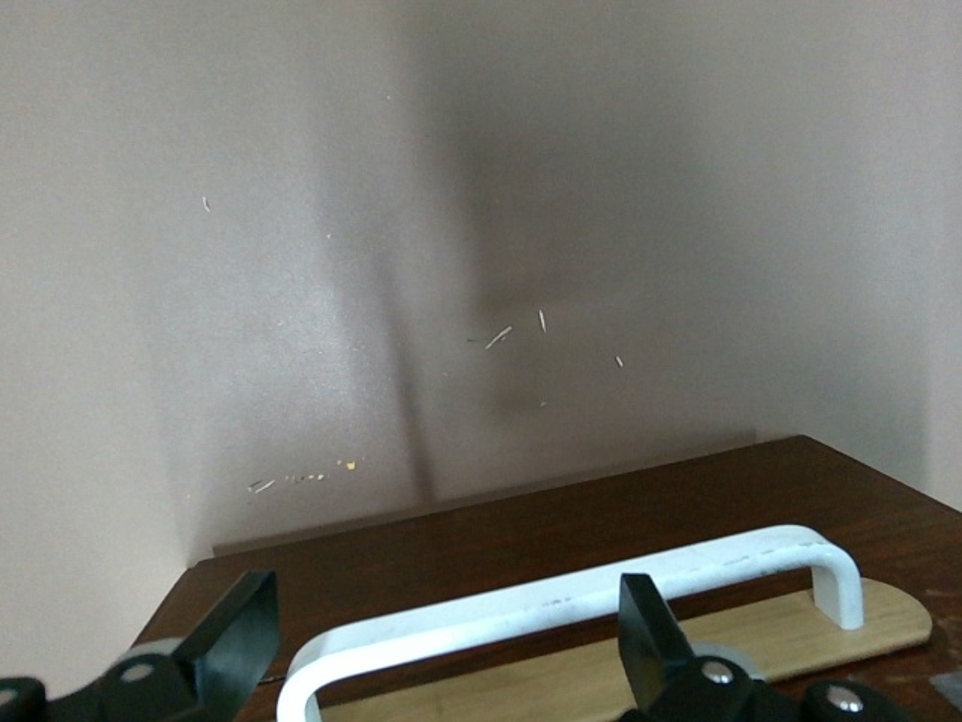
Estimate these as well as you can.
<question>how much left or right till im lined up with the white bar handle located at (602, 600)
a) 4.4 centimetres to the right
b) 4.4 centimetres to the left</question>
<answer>a</answer>
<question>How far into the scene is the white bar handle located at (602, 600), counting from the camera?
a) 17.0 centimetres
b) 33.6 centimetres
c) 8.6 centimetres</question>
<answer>a</answer>
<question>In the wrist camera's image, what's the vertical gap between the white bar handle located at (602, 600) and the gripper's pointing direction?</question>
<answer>0.6 centimetres down</answer>
